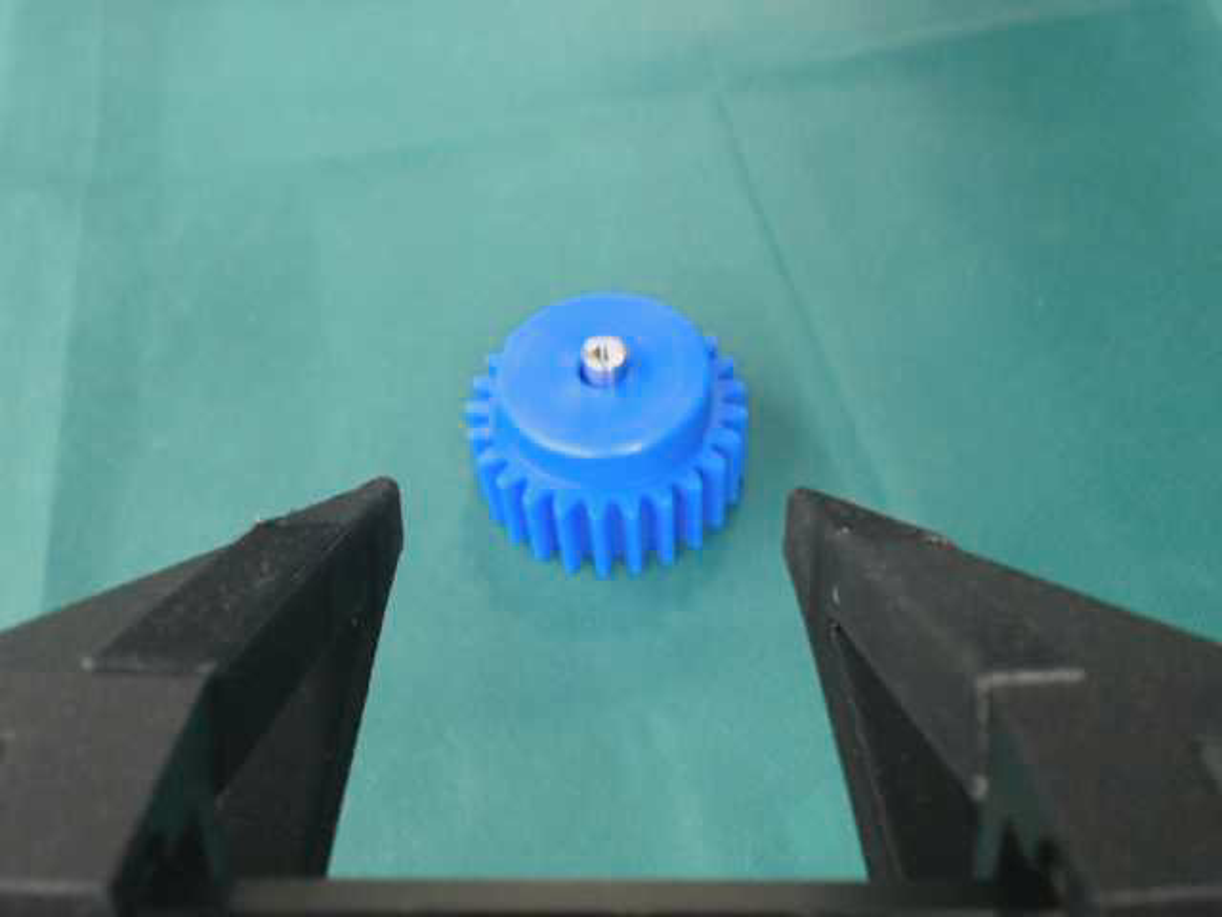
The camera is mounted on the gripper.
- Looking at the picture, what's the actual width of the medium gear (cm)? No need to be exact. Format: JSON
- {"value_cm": 8}
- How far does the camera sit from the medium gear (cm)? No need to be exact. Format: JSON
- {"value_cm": 33}
